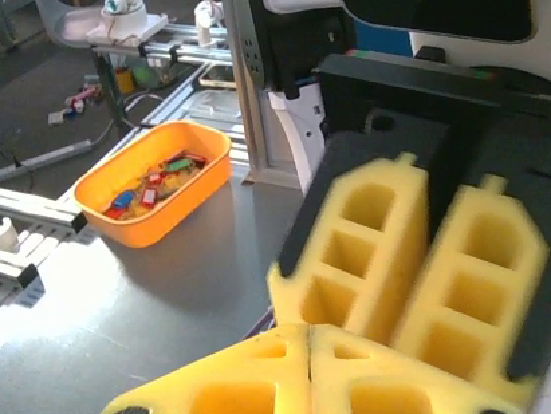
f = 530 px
**Checking: how far is the surface at (333, 14) from my camera right now in centimetres? Reply in plain English.**
About 44.5 cm from the camera.

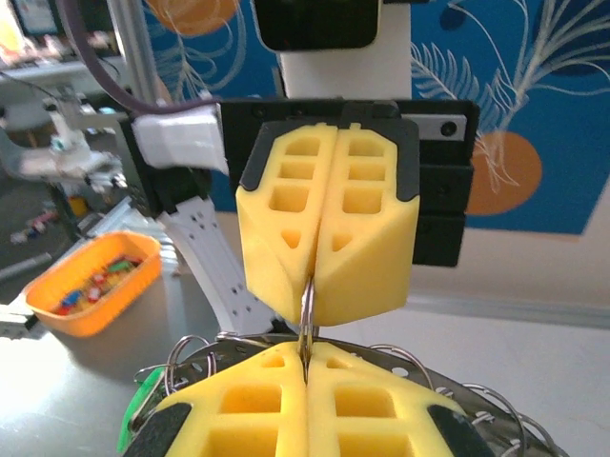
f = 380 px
**Checking: how far is the surface at (462, 233) from my camera right now in centimetres? Reply in plain English.**
About 15.3 cm from the camera.

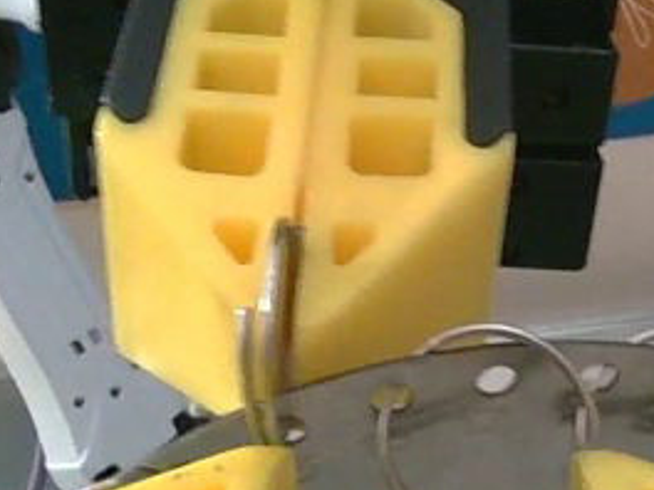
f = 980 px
**Checking: how far is the surface at (353, 387) from my camera right now in centimetres? Reply in plain English.**
About 10.5 cm from the camera.

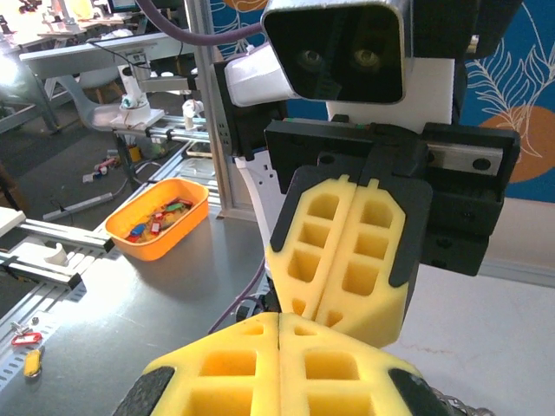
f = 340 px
**Checking: how far is the surface at (538, 91) from my camera right now in centimetres? Reply in plain English.**
About 56.3 cm from the camera.

